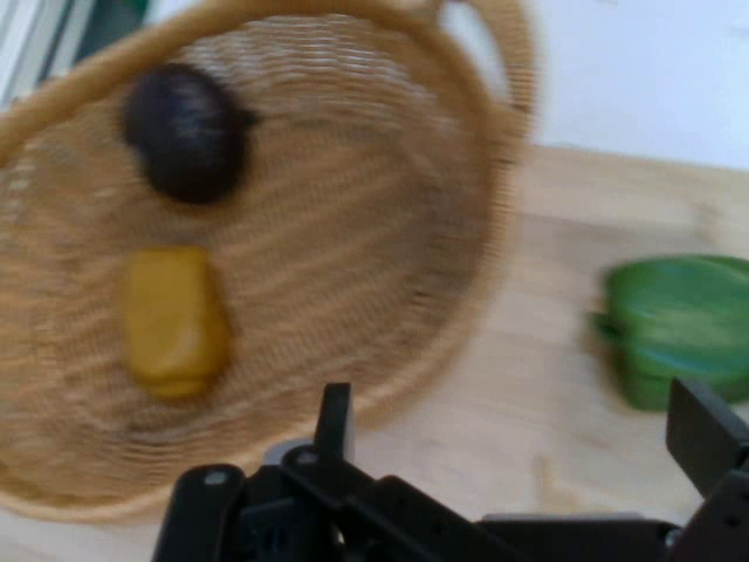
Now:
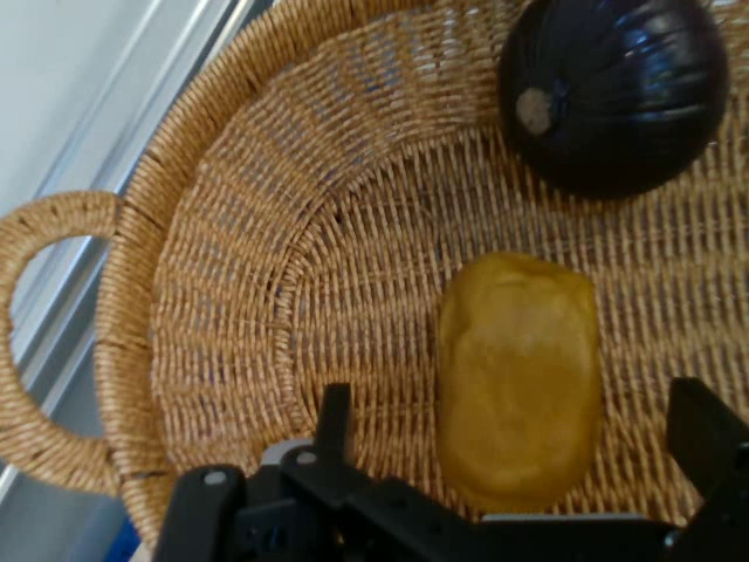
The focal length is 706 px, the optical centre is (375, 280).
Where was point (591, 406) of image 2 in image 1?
[207, 313]
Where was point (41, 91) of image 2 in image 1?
out of view
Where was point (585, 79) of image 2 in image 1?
[159, 132]
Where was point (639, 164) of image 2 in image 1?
[206, 171]
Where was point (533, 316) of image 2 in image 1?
[166, 273]
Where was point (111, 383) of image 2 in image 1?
out of view
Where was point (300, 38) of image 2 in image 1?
[6, 156]
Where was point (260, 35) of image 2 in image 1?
out of view
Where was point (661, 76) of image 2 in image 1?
[196, 120]
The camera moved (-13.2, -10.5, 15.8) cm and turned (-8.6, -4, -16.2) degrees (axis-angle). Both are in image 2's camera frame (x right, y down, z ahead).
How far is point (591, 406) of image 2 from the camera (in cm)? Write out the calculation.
Match in image 1: (207, 313)
Lens distortion: small
Corrected for the turn = (207, 313) rotated by (8.6, 4, 16.2) degrees = (269, 167)
Shift in x = 269 - 591 = -322 px
Pixels from centre = 269 - 375 = -106 px
Depth = (focal length · move right - pixels from centre · move ahead) / shift = (706 · (-13.2) - (-106) · 15.8) / (-322) = (-9319.2 - (-1674.8)) / (-322) = -7644.4 / (-322) = 23.7 cm
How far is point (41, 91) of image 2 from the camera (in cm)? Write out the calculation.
Match in image 1: out of view, so can't triangulate
Estimated depth ≈ 39.0 cm
